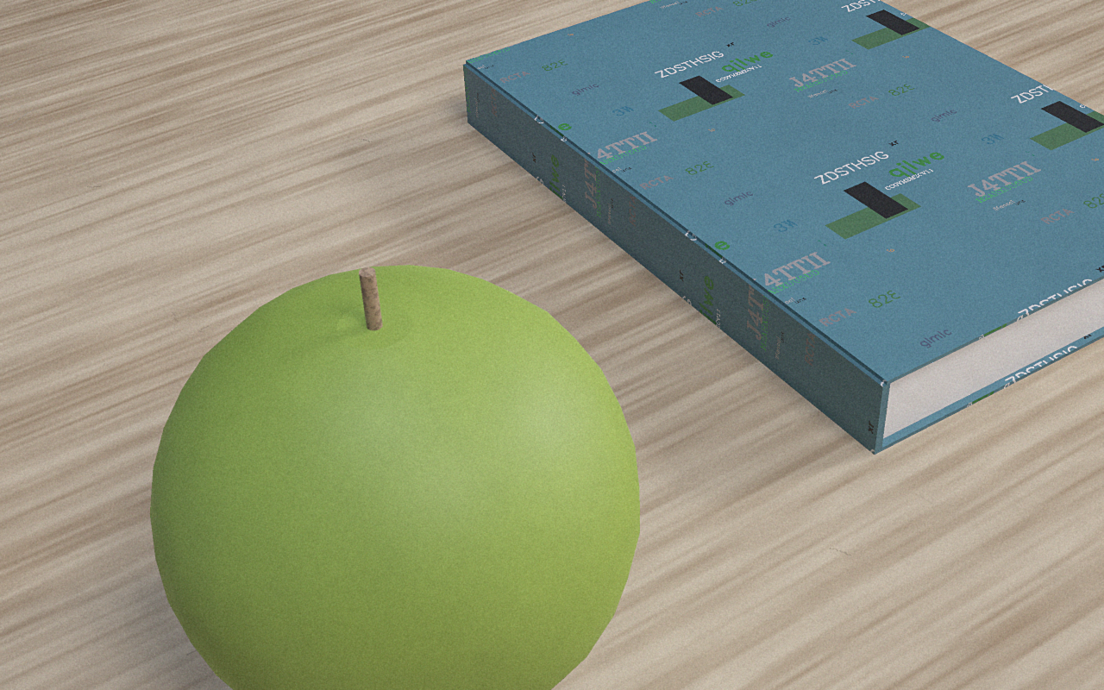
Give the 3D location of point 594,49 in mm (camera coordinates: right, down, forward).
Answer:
(12, -82, 418)

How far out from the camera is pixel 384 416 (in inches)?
8.60

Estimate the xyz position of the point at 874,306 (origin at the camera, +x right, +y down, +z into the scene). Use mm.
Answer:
(69, -8, 321)

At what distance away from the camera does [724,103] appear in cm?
39.2

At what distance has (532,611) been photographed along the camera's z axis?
0.22 metres

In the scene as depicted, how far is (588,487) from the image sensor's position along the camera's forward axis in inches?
9.02

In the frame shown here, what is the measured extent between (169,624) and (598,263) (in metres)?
0.14

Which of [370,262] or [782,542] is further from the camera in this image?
[370,262]

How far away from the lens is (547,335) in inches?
9.46

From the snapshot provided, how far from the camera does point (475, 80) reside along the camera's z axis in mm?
413

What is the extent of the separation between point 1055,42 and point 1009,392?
169 millimetres

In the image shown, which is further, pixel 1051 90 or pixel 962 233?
pixel 1051 90

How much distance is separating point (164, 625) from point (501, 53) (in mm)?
200

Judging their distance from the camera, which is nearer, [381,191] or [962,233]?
[962,233]

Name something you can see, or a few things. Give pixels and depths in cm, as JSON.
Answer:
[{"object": "book", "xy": [824, 191], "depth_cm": 35.7}]

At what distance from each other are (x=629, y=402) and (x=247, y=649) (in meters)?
0.13

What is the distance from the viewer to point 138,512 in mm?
308

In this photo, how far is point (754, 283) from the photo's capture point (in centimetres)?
33.1
